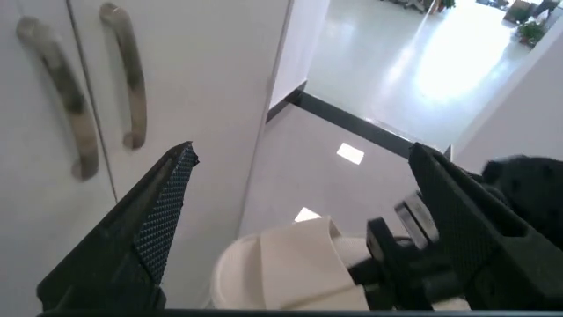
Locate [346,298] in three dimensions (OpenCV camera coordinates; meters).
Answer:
(0.054, 0.112, 0.237)

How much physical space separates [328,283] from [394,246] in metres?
0.069

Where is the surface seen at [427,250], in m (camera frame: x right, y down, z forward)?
(0.118, 0.070, 0.228)

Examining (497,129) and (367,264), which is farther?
(497,129)

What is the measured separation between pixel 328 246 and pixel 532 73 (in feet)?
4.486

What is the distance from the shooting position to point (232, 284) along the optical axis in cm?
26.7

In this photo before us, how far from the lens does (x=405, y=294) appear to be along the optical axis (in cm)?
23.8

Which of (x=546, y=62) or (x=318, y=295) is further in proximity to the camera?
(x=546, y=62)

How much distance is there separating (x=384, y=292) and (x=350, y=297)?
0.105 ft

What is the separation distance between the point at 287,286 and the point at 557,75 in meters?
1.423

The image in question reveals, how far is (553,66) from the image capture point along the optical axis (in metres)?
1.093

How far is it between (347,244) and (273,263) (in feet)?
0.333

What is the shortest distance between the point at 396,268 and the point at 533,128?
136.0 cm

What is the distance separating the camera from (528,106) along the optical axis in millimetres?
1176

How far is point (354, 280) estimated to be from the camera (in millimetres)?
257

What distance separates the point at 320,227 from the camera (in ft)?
0.970

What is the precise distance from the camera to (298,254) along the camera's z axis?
27.2 centimetres

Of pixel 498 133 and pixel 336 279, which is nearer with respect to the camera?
pixel 336 279

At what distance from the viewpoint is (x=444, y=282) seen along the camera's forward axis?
233 millimetres

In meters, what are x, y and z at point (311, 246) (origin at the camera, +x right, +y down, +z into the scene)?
(0.030, 0.080, 0.278)

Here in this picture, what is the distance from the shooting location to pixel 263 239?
0.294 meters
